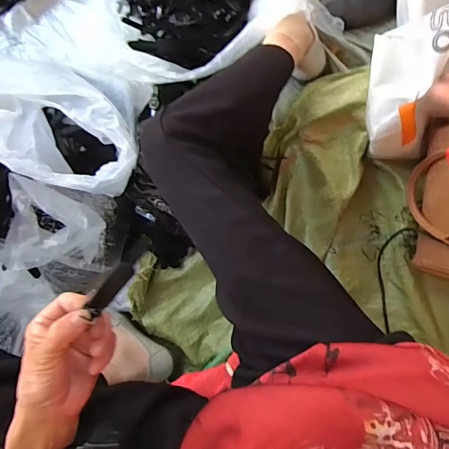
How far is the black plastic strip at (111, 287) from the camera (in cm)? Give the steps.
Edges: (132, 264), (88, 318)
Real span: about 5.7 cm
Span in the image = sqrt((132 - 88)^2 + (318 - 264)^2) = 70 px
Focal length: about 390 px
Distance = focal length * real span / span in the image = 390 * 5.7 / 70 = 31.8 cm
